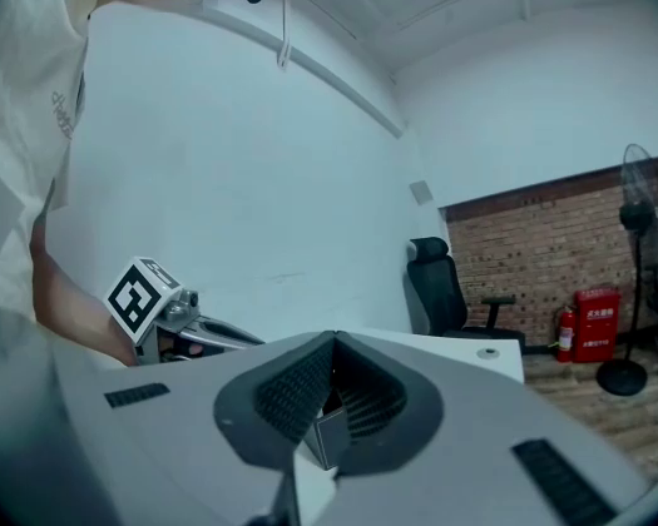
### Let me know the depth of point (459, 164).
Roughly 1.267 m.

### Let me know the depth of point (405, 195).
Roughly 1.372 m.

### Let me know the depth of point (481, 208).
Roughly 1.307 m.

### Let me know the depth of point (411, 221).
Roughly 1.395 m.

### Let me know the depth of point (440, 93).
Roughly 1.203 m.

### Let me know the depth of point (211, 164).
Roughly 0.443 m.

